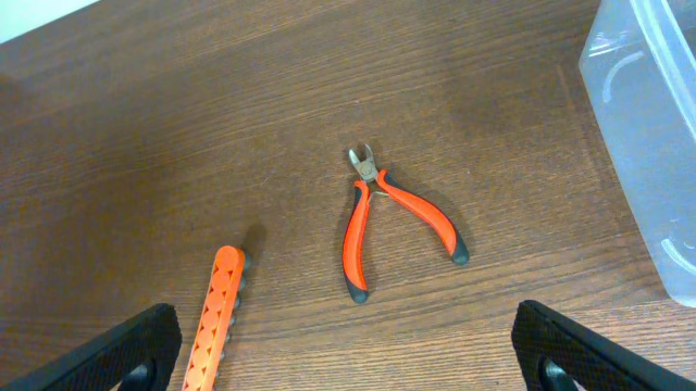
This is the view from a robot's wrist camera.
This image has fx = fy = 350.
Prompt: Camera-wise, the point at 262,206 or the orange studded strip at 219,319, which is closer?
Response: orange studded strip at 219,319

Prompt: Give me the difference in range between the point at 338,190 and the point at 143,357, the first being farther. Measure in mm.
Response: 187

Prompt: In this image, is the point at 126,297 over 400 mm away from the camera?
Response: No.

Prompt: How far off is the point at 548,213 from whoever took this picture? Measure in mm.
Response: 217

